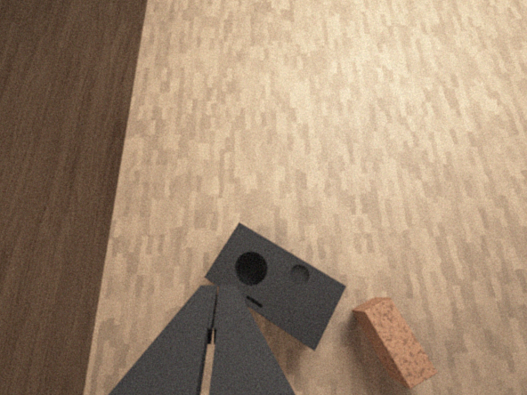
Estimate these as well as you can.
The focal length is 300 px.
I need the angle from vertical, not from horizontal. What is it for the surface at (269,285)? 90°
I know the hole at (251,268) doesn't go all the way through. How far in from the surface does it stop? 3.6 cm
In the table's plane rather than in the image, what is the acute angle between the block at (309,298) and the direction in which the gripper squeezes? 32°
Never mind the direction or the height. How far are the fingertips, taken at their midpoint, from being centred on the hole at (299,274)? 7.1 cm
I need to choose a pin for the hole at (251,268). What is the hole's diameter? 4.1 cm
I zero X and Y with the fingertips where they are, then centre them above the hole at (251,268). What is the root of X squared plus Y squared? 3.3 cm
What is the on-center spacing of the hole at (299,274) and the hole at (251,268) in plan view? 6.0 cm
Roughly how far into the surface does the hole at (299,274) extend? 0.6 cm
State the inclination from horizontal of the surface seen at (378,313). 0°
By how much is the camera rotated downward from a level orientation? 71°
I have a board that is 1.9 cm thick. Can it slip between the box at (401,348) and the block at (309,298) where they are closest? yes
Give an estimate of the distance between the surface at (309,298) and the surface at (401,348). 10.9 cm
